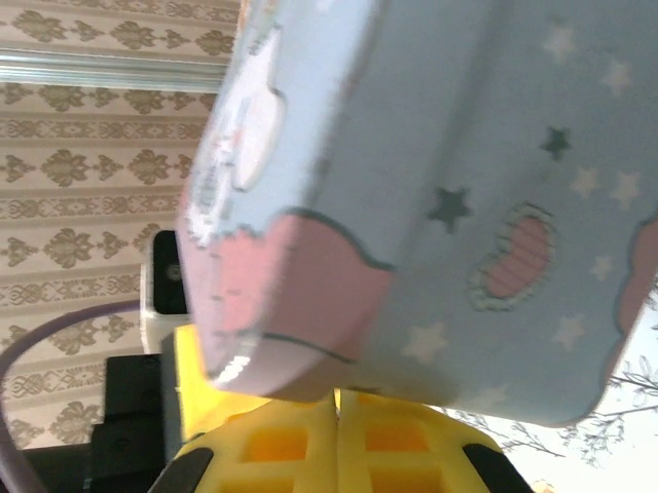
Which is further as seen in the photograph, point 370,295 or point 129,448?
point 129,448

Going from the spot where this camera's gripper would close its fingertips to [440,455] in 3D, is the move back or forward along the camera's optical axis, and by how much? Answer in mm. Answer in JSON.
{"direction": "back", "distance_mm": 33}

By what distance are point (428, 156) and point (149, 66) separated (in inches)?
33.17

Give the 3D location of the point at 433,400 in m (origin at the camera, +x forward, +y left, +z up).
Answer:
(0.063, -0.016, -0.024)

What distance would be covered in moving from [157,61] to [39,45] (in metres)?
0.183

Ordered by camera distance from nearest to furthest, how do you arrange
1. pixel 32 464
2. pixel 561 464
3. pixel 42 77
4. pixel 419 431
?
1. pixel 419 431
2. pixel 561 464
3. pixel 32 464
4. pixel 42 77

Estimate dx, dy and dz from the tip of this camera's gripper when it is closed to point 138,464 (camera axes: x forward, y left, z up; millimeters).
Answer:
(51, 71, -44)

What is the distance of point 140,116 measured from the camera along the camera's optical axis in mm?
750

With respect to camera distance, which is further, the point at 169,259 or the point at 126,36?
the point at 126,36

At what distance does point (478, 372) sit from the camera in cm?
6.0

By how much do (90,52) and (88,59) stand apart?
11 mm

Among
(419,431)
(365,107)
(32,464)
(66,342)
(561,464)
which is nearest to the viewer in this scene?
(365,107)

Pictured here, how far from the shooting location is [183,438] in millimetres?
110

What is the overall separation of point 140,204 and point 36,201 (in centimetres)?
16.0

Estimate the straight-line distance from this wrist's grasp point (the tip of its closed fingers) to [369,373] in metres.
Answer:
0.041

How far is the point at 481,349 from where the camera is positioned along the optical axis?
5.9 cm

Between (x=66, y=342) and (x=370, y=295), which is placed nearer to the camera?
(x=370, y=295)

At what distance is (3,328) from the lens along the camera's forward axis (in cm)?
61.8

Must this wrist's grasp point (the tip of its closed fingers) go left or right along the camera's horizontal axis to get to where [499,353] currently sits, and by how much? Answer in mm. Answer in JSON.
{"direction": "right", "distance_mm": 24}

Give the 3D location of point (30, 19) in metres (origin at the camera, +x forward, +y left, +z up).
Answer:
(0.615, 0.466, 0.351)

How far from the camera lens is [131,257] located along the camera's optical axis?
2.295 ft

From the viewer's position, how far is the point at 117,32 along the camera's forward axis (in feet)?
2.189

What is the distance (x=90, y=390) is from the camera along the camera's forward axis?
64.1cm

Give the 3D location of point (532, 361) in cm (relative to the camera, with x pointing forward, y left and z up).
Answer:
(6.2, -3.1, -1.8)

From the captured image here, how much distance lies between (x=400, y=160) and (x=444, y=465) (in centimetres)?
4.5

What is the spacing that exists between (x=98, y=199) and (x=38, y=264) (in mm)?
141

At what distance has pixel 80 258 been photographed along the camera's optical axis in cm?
67.3
